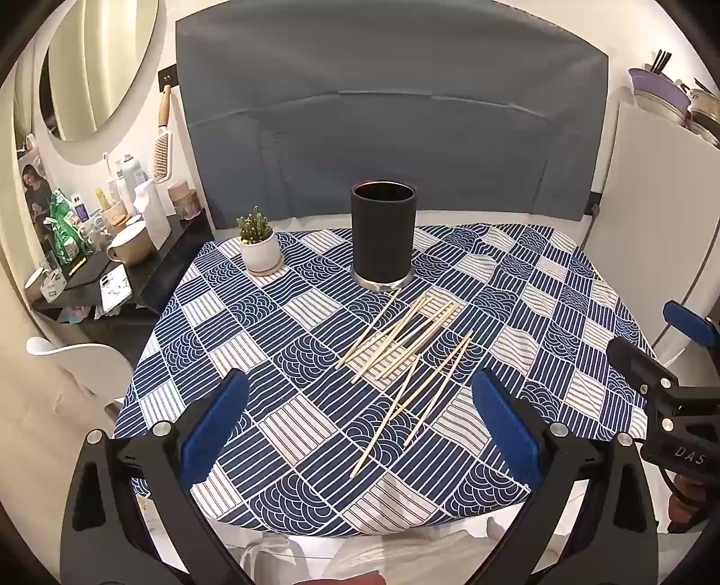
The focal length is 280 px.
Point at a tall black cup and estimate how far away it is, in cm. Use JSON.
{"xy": [383, 208], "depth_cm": 38.0}
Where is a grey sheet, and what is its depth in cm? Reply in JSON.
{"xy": [476, 104], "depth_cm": 48.8}
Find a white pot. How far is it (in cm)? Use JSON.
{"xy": [261, 257], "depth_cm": 48.3}
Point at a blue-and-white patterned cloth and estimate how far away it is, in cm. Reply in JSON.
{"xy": [543, 315], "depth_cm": 40.8}
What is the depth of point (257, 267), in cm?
49.5
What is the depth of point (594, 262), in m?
0.70
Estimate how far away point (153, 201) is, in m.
0.47
